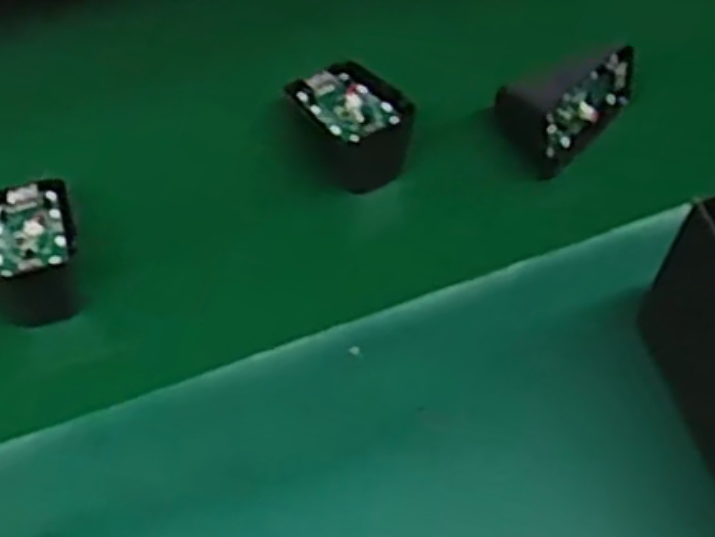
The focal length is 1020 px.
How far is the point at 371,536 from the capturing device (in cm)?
39.2

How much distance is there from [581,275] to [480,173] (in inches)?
3.24

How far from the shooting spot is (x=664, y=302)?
1.365 ft

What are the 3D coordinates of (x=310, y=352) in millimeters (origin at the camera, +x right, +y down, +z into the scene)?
(-20, 36, 439)

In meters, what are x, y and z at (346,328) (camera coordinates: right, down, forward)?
(-0.005, 0.027, 0.449)

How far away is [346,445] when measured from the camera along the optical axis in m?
0.41

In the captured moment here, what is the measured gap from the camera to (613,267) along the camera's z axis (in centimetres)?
45.5

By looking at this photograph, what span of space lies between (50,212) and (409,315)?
0.17m

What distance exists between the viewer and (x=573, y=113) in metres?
0.50

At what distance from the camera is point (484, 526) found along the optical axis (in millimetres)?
393

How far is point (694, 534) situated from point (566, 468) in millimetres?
53

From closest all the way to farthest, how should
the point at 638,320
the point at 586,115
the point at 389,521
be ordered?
1. the point at 389,521
2. the point at 638,320
3. the point at 586,115

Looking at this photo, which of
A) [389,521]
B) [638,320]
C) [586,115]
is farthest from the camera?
[586,115]

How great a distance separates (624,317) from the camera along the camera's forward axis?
44.3 cm

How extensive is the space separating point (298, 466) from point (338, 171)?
0.16 m

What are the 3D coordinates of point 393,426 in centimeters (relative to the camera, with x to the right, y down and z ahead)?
(1.4, 6.4, 41.1)

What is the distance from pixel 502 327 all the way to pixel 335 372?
7.3 centimetres

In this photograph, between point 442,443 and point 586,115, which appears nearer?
point 442,443

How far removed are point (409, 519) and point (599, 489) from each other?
75 mm

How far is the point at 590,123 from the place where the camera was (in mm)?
515

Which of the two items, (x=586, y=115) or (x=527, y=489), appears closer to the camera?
(x=527, y=489)

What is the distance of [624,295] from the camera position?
1.457 feet

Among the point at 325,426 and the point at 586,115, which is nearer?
the point at 325,426
